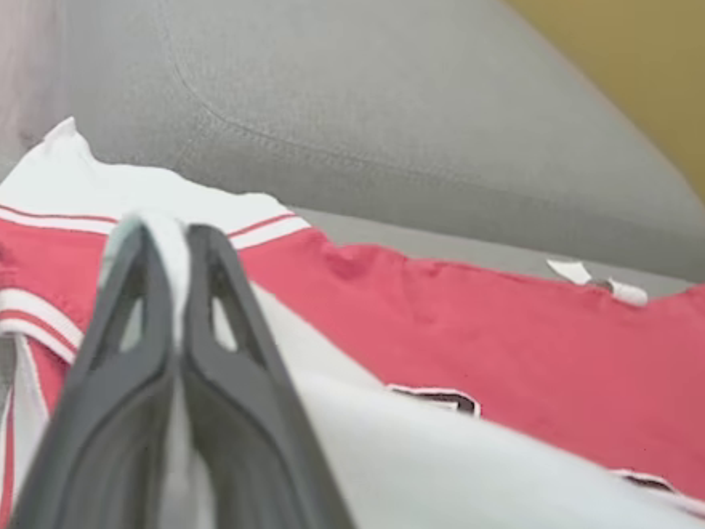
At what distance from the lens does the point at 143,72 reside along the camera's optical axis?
59.3 cm

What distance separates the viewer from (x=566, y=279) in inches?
19.70

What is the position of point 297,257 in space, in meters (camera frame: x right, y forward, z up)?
(-0.025, 0.361, 0.004)

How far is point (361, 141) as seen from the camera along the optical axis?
0.595m

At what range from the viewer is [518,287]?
16.99 inches

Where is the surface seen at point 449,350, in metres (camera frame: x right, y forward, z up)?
(0.039, 0.355, -0.035)

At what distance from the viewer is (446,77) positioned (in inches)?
27.63

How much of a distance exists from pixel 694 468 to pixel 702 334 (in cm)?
12.3

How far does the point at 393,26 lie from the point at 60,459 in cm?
71.2

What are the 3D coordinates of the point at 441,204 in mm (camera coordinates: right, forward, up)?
(65, 625, 47)

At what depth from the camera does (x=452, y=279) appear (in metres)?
0.407

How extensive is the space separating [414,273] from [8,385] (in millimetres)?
210

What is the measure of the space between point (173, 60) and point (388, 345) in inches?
13.54

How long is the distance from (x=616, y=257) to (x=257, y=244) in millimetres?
443

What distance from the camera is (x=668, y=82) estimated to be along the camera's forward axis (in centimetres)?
93.3

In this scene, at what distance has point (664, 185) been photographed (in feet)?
2.611

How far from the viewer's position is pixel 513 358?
374 mm

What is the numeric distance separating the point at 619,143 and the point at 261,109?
0.392 meters
